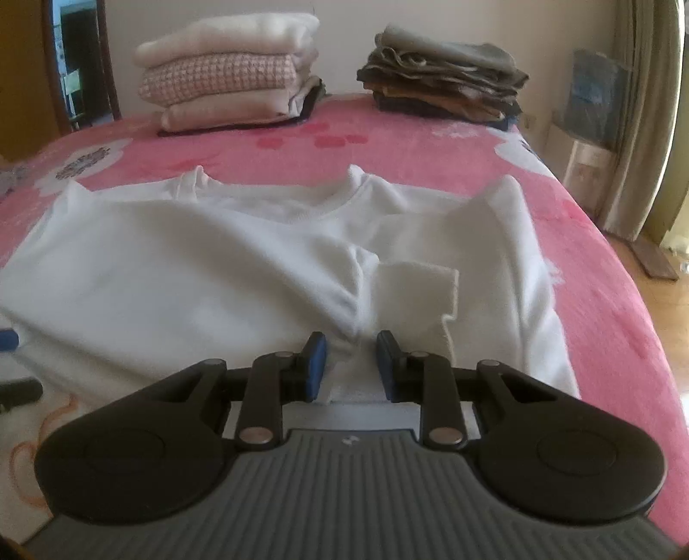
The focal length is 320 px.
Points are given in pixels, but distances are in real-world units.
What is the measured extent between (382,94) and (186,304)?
463 mm

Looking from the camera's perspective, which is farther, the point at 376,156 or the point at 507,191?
the point at 376,156

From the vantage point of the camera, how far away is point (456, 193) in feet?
0.931

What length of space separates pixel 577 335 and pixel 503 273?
0.067 meters

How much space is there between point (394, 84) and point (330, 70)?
0.960 metres

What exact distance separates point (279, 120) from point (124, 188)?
0.268 m

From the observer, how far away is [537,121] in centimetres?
117.7

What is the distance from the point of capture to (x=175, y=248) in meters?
0.216

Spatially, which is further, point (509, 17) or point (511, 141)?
point (509, 17)

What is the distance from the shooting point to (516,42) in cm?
95.9

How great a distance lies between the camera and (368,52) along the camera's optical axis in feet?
3.701

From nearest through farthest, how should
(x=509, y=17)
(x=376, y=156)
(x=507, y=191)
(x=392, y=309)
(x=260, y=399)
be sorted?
(x=260, y=399) < (x=392, y=309) < (x=507, y=191) < (x=376, y=156) < (x=509, y=17)

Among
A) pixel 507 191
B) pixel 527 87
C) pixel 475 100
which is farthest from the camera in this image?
pixel 527 87

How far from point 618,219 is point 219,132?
1.502m

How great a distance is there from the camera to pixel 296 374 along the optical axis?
0.090 metres

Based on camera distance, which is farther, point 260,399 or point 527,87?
point 527,87

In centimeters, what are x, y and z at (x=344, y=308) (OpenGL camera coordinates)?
(-0.3, -1.7, -15.0)

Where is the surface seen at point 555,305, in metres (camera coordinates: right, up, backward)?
(0.134, -0.022, -0.179)

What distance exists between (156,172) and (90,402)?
325 millimetres

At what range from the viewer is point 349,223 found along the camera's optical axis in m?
0.236

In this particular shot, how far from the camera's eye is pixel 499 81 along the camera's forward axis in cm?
39.9

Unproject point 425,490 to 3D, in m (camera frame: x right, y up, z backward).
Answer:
(0.012, -0.036, -0.043)

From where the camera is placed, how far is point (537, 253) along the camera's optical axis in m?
0.180
